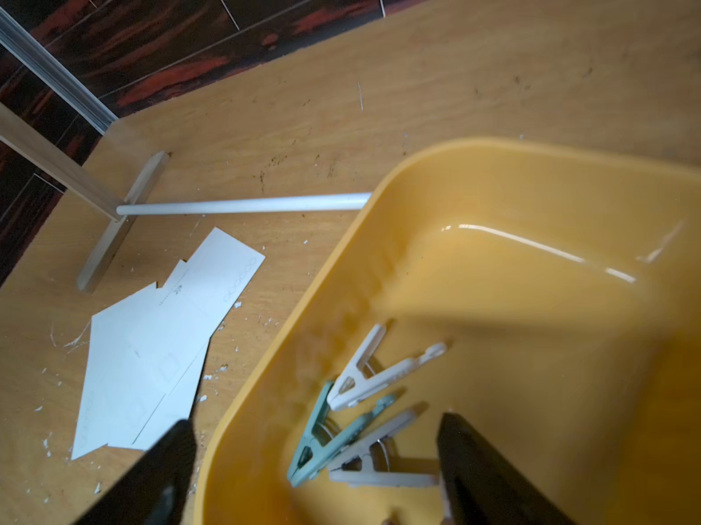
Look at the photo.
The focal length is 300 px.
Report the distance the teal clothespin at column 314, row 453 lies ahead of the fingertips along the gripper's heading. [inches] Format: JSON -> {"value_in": 1.9}
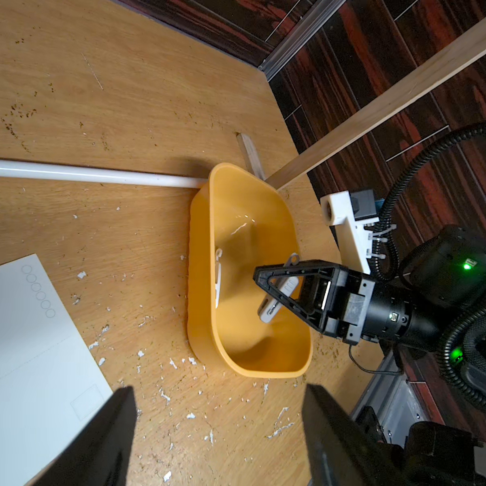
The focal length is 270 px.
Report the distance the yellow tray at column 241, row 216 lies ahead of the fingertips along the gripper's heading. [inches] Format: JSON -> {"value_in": 13.4}
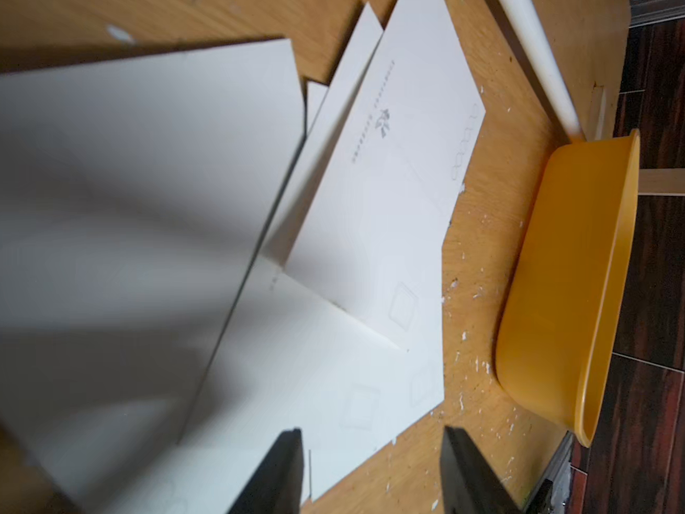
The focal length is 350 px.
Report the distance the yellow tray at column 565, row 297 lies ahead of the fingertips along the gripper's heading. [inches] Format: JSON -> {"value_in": 5.9}
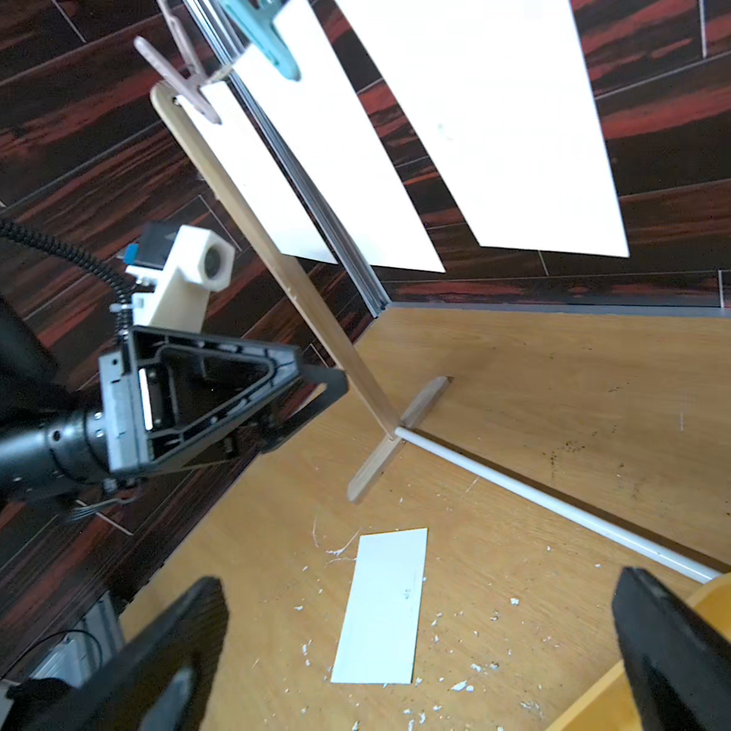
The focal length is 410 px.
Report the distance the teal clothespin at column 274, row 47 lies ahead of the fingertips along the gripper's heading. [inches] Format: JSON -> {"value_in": 7.9}
